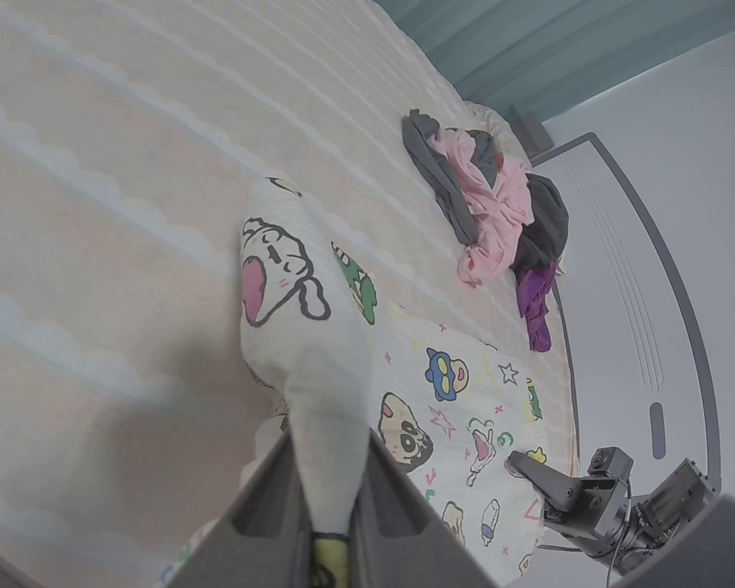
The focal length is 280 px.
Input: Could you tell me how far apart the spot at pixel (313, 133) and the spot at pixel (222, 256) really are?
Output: 16 centimeters
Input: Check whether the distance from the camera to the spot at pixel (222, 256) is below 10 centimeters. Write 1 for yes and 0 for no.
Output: 0
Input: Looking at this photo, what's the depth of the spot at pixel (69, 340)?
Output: 8 centimeters
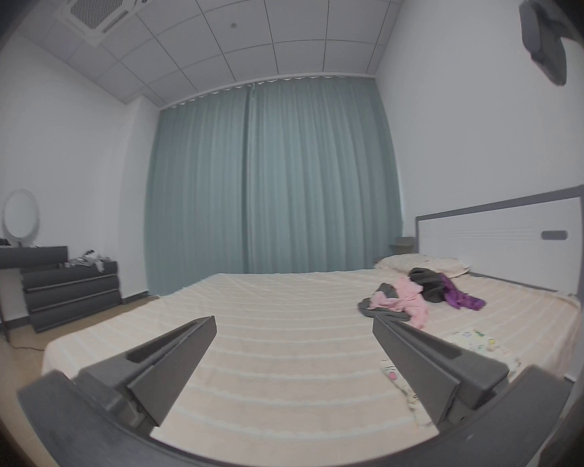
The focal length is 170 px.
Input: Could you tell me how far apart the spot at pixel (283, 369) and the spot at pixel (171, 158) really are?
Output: 265 centimeters
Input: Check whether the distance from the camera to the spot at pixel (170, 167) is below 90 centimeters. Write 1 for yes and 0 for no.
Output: 0
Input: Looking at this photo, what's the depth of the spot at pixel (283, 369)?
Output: 36 centimeters
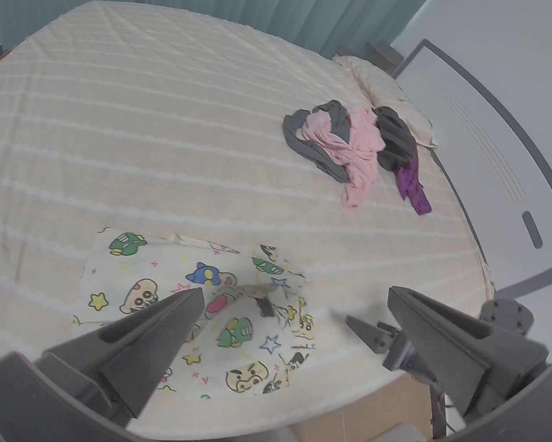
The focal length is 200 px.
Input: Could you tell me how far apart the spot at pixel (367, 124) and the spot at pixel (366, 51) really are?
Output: 136 centimeters
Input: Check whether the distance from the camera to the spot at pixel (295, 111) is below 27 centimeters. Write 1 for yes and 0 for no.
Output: 0
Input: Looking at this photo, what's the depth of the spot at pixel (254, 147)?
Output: 43 centimeters
